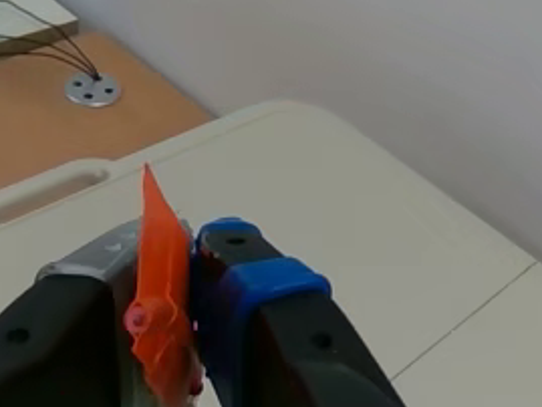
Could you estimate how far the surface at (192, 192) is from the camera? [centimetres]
It's 60.6 cm away.
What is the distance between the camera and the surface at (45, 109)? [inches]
39.4 in from the camera.
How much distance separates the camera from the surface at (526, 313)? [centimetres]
Maybe 56.9 cm.
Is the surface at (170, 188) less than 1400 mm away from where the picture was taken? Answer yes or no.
yes
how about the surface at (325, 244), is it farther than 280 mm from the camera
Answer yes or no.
yes
